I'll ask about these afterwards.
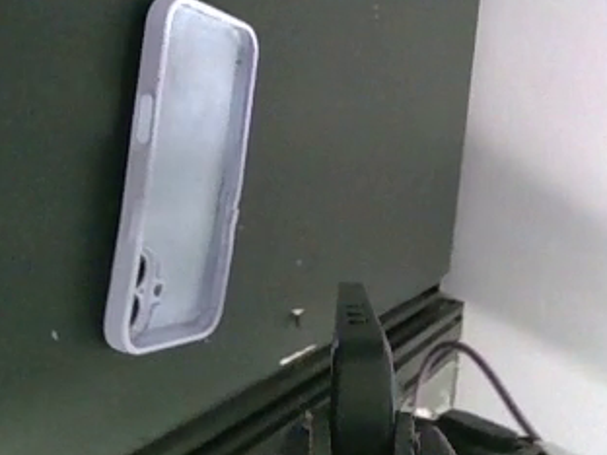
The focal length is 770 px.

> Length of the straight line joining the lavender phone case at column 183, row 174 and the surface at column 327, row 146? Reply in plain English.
Around 15.5 cm, point to point.
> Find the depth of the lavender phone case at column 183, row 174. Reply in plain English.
Approximately 34.7 cm.
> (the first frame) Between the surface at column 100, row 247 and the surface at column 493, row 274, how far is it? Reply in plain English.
~58.8 cm
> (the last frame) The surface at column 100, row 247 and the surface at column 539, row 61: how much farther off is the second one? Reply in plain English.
Around 46.1 cm deeper.
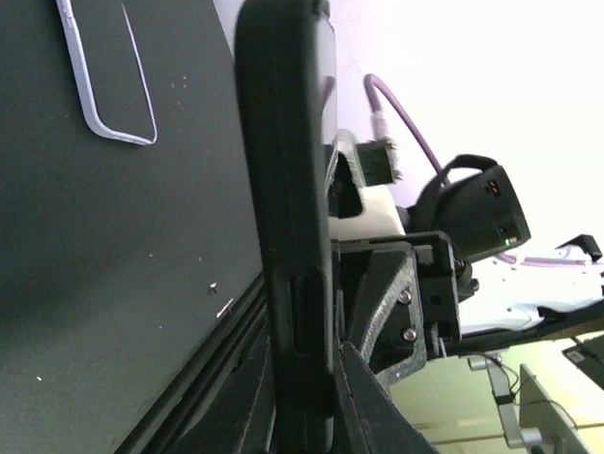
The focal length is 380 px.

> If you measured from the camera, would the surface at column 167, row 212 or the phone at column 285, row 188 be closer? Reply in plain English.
The phone at column 285, row 188 sits closer.
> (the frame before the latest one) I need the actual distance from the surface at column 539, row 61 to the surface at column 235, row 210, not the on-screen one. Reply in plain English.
My estimate is 50.6 cm.
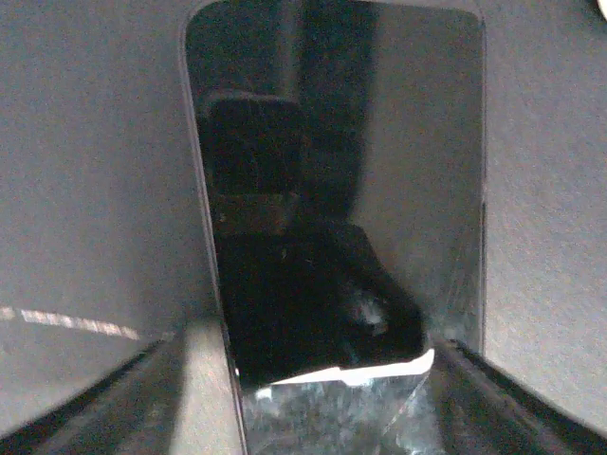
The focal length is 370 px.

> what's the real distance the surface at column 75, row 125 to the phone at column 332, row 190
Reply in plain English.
I'd say 6.2 cm.
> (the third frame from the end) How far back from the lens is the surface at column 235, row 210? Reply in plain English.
About 38.4 cm from the camera.
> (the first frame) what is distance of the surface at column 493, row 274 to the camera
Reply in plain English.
I'd say 82.4 cm.
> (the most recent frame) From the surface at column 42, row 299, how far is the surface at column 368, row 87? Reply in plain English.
The distance is about 9.6 cm.
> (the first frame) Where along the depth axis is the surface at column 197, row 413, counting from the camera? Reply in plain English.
Roughly 39.8 cm from the viewpoint.
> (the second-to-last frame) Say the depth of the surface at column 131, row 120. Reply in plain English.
About 32.8 cm.
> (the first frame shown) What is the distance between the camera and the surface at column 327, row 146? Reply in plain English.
48.3 cm, roughly.
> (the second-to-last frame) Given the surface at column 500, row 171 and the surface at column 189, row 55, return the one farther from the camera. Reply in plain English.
That would be the surface at column 189, row 55.
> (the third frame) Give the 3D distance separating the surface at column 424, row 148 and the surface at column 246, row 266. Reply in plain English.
roughly 5.5 cm
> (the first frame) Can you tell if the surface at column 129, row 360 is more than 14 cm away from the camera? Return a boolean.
True
